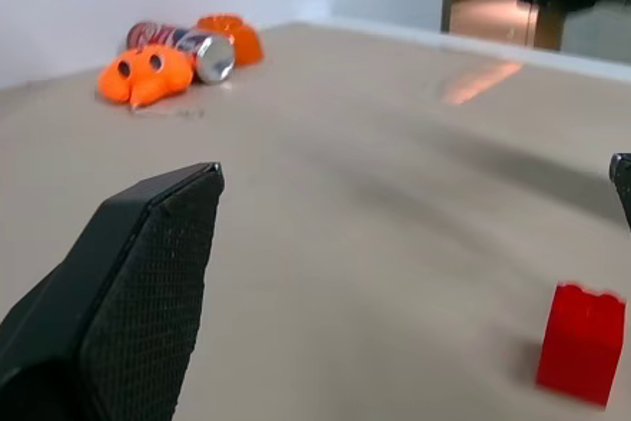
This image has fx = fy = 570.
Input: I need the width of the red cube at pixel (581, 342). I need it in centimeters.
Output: 3.0cm, roughly.
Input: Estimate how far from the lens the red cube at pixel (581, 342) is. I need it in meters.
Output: Approximately 0.231m.
